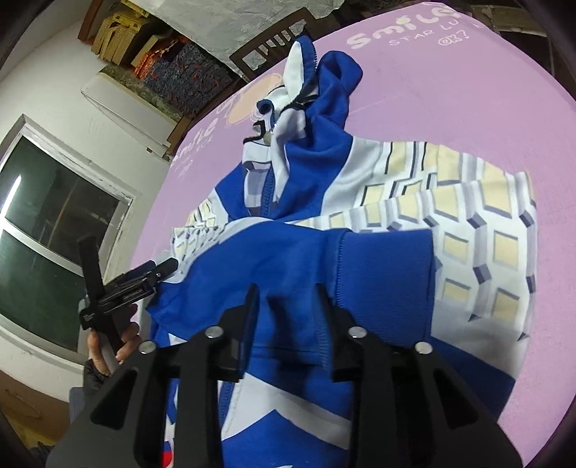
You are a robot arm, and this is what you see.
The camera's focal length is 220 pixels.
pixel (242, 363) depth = 0.067 m
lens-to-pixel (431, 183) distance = 0.112 m
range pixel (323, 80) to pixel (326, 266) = 0.211 m
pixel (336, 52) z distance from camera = 0.234 m
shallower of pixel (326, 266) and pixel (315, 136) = pixel (326, 266)
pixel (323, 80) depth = 0.202 m
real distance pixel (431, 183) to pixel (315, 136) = 0.101 m
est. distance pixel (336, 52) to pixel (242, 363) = 0.367 m
